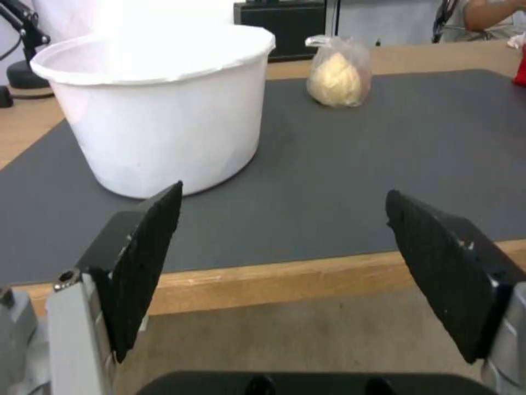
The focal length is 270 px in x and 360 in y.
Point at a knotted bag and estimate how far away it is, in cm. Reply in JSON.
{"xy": [337, 76], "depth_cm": 38.1}
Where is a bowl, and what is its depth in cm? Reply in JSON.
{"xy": [159, 110], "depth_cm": 19.4}
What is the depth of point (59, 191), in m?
0.264
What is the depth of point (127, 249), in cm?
8.4
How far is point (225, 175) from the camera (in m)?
0.254
